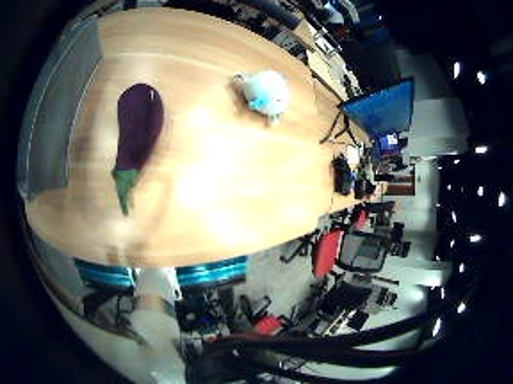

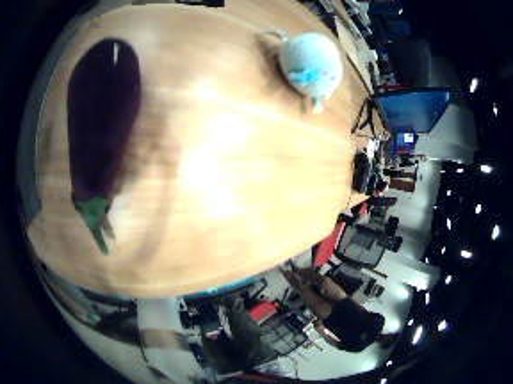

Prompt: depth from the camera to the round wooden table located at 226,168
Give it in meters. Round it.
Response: Approx. 0.18 metres

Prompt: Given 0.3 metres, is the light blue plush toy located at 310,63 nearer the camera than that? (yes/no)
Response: Yes

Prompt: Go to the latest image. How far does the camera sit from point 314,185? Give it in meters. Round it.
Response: Approx. 0.30 metres

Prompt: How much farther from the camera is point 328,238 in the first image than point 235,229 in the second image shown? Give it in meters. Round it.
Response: 0.93 metres

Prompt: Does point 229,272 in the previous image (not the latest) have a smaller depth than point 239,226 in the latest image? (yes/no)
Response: No

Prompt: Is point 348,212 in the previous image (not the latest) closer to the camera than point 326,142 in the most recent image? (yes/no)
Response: No

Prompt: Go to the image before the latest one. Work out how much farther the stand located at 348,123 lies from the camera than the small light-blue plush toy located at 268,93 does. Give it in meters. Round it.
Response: Approx. 0.49 metres

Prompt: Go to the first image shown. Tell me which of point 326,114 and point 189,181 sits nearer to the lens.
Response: Point 189,181

